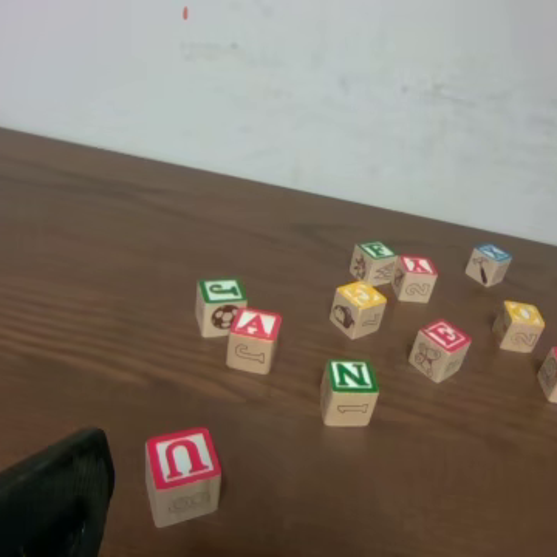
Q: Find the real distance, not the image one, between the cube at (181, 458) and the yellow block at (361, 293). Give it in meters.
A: 0.193
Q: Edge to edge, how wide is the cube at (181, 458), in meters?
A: 0.033
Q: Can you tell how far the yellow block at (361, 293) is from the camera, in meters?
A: 0.393
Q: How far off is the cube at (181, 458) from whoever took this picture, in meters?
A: 0.239
